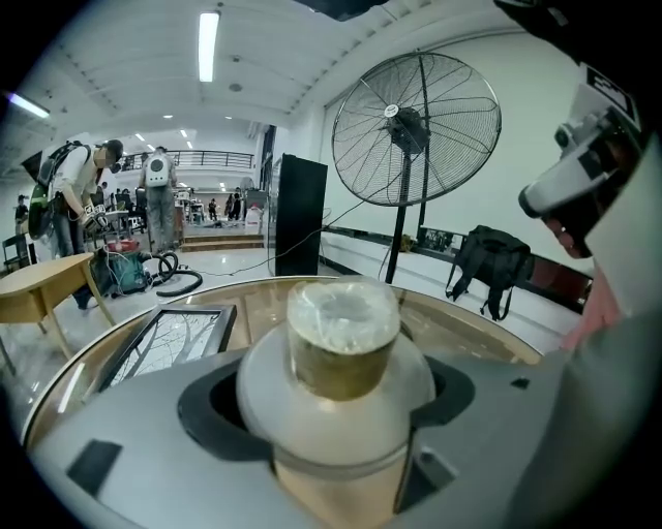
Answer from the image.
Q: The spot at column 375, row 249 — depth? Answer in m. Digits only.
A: 1.47
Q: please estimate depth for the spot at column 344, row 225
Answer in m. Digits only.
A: 2.08
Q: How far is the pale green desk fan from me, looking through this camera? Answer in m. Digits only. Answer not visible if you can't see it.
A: not visible
